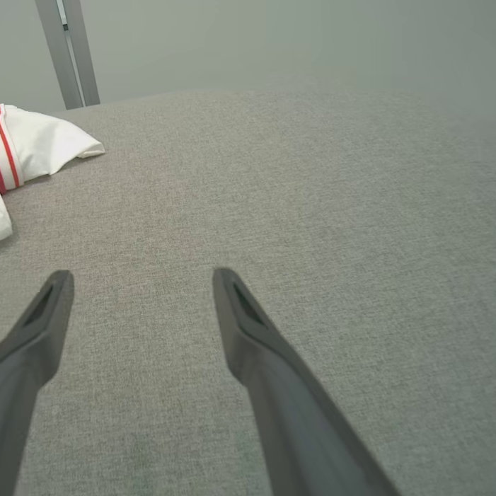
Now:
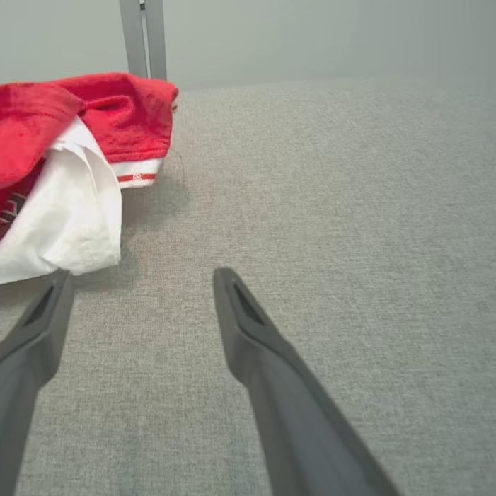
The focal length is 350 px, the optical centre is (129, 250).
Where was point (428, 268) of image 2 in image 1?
[311, 239]
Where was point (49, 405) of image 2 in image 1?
out of view
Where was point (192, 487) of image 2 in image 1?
[102, 464]
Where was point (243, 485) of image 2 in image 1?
[149, 455]
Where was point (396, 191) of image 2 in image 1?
[287, 175]
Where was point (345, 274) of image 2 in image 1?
[239, 253]
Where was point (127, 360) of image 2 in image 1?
hidden
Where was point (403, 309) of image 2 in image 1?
[289, 278]
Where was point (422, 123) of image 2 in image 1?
[314, 113]
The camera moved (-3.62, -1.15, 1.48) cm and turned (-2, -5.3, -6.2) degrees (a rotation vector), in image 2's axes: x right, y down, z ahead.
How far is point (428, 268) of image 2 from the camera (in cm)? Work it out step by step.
Same point in image 1: (311, 239)
Lens distortion: too large to triangulate
Estimated depth ≈ 20.4 cm
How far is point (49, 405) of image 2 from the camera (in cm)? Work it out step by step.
Same point in image 1: out of view, so can't triangulate
Estimated depth ≈ 18.2 cm
